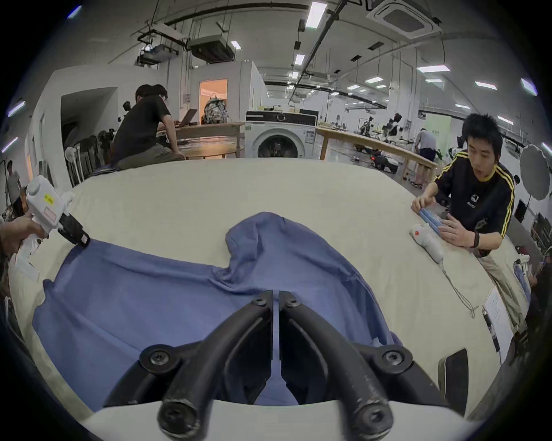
The depth of the surface at (350, 279) is 0.226 metres.
Ranking the surface at (297, 283) and the surface at (141, 187) by depth, the farther comes out as the surface at (141, 187).
In this image, the depth of the surface at (297, 77) is roughly 5.486 metres.
Seen from the camera, the surface at (357, 86) lies at a depth of 5.165 metres.
